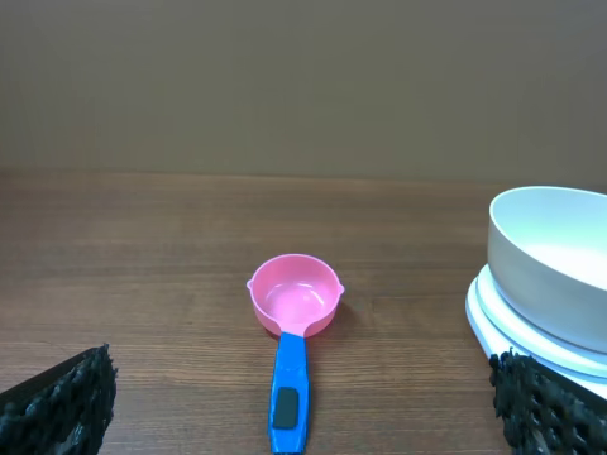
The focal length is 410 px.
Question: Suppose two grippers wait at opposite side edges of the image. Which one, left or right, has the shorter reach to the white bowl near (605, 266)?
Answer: Right.

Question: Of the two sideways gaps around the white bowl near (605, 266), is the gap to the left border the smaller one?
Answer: No.

